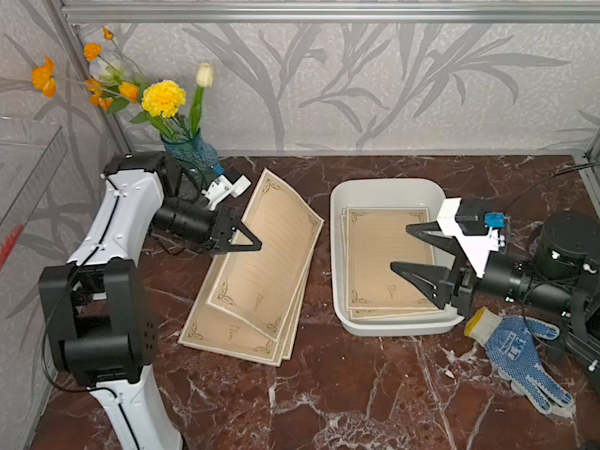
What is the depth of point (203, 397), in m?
0.857
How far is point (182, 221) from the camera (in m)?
0.747
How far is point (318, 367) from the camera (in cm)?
89.6
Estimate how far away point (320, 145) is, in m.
1.255
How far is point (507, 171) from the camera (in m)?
1.199
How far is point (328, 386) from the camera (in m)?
0.871
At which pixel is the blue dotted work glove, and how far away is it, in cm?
(513, 343), 91.1 cm
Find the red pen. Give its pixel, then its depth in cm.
(10, 241), 68.4 cm
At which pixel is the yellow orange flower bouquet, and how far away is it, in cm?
(112, 78), 101.4 cm
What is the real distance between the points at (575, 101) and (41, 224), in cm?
118.5
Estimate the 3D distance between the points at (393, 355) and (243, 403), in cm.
28.0
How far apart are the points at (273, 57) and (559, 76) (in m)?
0.647
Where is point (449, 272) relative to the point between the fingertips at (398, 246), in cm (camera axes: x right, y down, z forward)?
4.7, 2.1, -6.9
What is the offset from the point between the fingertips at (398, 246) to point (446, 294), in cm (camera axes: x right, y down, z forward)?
4.5, 4.6, -6.0
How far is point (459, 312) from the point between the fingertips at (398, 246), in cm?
10.5
